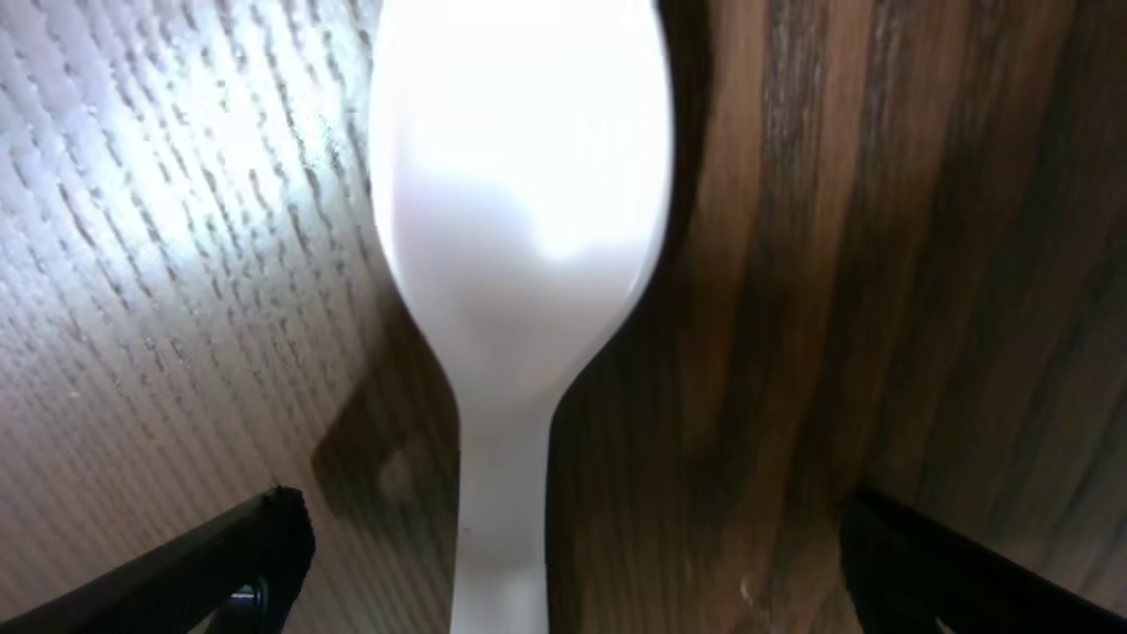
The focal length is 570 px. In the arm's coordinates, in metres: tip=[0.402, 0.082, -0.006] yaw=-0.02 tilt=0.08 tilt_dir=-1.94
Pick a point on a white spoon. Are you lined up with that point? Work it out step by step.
White spoon: at (522, 138)
Going straight down, the gripper lands at: (562, 501)
Gap right in the picture ≈ -0.005 m
Gap up in the picture ≈ 0.062 m
Picture right, in the arm's axes = (cos(yaw), sin(yaw)) = (cos(-0.02), sin(-0.02)) = (1.000, -0.020)
Picture up, in the arm's axes = (-sin(yaw), cos(yaw)) = (0.020, 1.000)
Move = gap right × picture right + gap up × picture up = -0.005 × (1.000, -0.020) + 0.062 × (0.020, 1.000) = (-0.004, 0.062) m
Target = tip + move = (0.402, 0.082) + (-0.004, 0.062) = (0.398, 0.144) m
Distance to move = √((-0.004)² + 0.062²) = 0.062 m
Lined up (within 0.02 m)? 0.062 ≥ 0.02, so no
